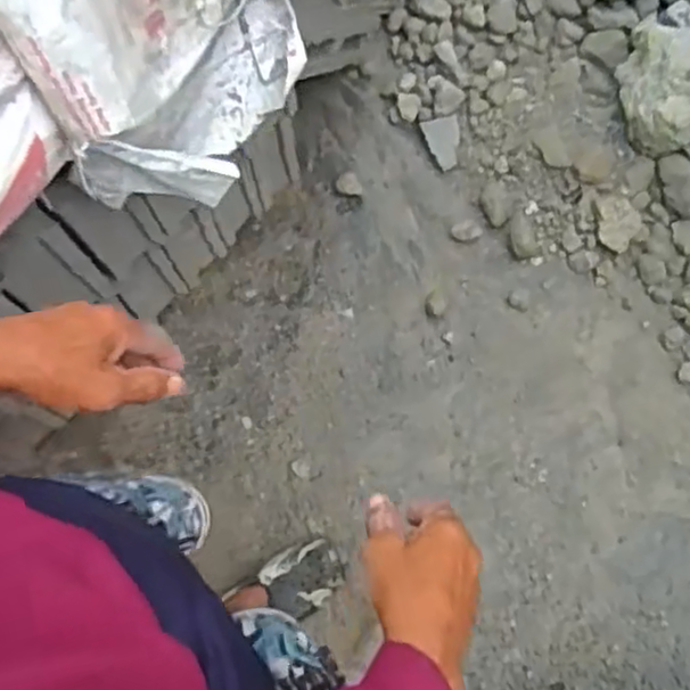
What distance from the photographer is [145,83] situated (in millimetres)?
778

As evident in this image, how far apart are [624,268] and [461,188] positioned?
14.17 inches

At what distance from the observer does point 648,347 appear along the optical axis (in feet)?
4.51

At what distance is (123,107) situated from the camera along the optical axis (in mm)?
738

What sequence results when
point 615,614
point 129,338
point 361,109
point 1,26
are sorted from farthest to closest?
point 361,109, point 615,614, point 1,26, point 129,338

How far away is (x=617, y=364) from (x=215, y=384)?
761 mm

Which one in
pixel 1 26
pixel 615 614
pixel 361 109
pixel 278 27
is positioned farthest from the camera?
pixel 361 109

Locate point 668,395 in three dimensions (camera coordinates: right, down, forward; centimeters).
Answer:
(61.6, 9.6, 134.8)

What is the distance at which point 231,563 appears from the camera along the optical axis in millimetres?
1316

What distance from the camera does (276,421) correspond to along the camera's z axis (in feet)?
4.57

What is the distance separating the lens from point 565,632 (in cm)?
123.6

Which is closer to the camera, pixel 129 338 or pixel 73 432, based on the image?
pixel 129 338

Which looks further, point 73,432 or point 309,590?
point 73,432

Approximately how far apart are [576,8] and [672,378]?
0.77m

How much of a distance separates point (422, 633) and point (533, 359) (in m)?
1.03

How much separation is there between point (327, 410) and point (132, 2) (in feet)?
2.58

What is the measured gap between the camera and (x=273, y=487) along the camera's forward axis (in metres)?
1.36

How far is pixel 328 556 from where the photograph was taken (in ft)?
4.21

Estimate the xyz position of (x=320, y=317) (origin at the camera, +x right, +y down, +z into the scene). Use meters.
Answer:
(-0.042, -0.049, 1.452)

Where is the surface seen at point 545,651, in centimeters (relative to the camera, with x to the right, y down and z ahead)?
(35.4, 54.3, 123.7)

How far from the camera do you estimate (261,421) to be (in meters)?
1.40

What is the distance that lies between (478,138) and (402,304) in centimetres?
38.3

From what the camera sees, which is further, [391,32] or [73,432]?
[391,32]
